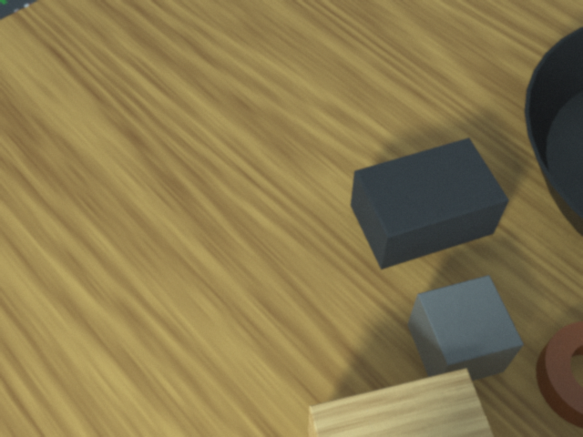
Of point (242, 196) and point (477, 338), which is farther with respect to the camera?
point (242, 196)

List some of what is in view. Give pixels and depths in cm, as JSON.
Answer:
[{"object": "block", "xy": [464, 330], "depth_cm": 37.5}]

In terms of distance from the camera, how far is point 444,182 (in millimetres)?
431

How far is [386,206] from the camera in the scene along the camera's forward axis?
0.422 meters

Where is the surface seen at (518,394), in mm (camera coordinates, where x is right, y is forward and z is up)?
(135, 400, -105)

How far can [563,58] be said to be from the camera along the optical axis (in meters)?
0.503

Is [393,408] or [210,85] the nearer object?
[393,408]

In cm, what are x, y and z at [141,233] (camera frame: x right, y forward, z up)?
(-10.3, 46.4, -1.0)

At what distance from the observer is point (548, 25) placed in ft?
1.880

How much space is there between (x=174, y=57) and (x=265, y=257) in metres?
0.205

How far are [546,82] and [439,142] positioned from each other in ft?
0.286

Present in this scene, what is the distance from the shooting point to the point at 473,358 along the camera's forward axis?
36.6 cm

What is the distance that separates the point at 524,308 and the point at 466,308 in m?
0.070

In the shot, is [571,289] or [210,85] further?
[210,85]

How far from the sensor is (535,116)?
475 mm

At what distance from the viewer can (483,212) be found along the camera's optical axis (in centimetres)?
42.7

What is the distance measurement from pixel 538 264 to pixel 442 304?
10.3cm

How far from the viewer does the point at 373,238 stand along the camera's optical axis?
0.440 metres
